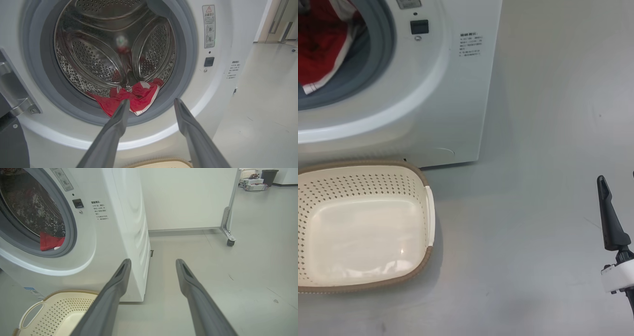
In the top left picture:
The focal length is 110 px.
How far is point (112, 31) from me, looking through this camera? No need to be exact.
Maybe 452 millimetres.
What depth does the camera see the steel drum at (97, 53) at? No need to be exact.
It's about 487 millimetres away.
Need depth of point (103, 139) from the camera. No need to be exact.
67 millimetres from the camera.
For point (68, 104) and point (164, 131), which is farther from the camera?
Farther: point (164, 131)
